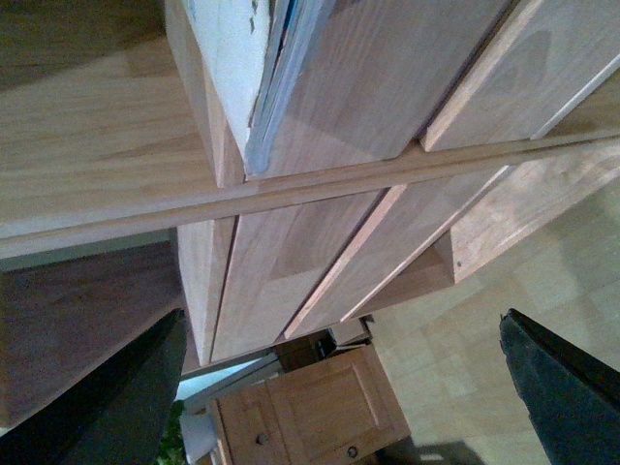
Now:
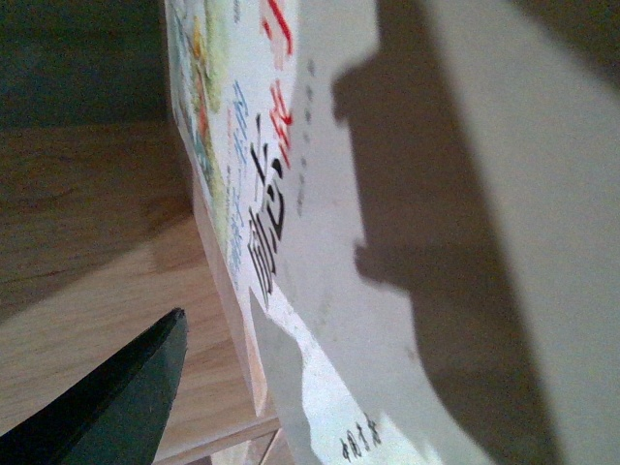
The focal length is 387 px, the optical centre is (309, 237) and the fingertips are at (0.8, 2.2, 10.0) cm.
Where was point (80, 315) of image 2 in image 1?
[63, 100]
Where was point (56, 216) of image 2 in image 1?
[29, 19]
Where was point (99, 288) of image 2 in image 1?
[78, 82]
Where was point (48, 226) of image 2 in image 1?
[22, 26]
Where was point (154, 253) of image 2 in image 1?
[128, 61]
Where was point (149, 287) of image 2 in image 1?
[124, 86]
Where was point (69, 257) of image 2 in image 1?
[47, 54]
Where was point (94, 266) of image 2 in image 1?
[73, 65]
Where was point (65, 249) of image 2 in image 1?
[42, 47]
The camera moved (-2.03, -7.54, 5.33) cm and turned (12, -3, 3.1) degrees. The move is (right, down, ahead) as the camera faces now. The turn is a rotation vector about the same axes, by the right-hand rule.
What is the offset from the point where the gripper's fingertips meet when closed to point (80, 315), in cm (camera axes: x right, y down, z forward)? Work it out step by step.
In image 1: (63, 100)
Lens distortion: small
Corrected for the turn = (63, 100) rotated by (-12, 3, -3.1) degrees = (96, 201)
Parallax in y = 201 - 315 = -114 px
Pixels from centre = 201 - 237 = -36 px
Depth = (focal length * move down - pixels from centre * move ahead) / parallax = (387 * (-7.54) - (-36) * 5.33) / (-114) = (-2917.98 - (-191.88)) / (-114) = -2726.1 / (-114) = 23.9 cm
Right of the camera ~ -14.3 cm
Down from the camera ~ 4.9 cm
Offset = (right, down, depth) - fingertips = (-14.3, 4.9, 23.9) - (0.8, 2.2, 10.0) = (-15.1, 2.7, 13.9) cm
Between the fingers? no
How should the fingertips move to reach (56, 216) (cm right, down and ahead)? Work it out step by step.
In image 1: (29, 19)
Lens distortion: small
Corrected for the turn = (29, 19) rotated by (-12, 3, -3.1) degrees = (72, 134)
Parallax in y = 134 - 216 = -82 px
Pixels from centre = 134 - 237 = -103 px
Depth = (focal length * move down - pixels from centre * move ahead) / parallax = (387 * (-7.54) - (-103) * 5.33) / (-82) = (-2917.98 - (-548.99)) / (-82) = -2368.99 / (-82) = 28.9 cm
Right of the camera ~ -19.2 cm
Down from the camera ~ -1.6 cm
Offset = (right, down, depth) - fingertips = (-19.2, -1.6, 28.9) - (0.8, 2.2, 10.0) = (-20.0, -3.8, 18.9) cm
Between the fingers? no
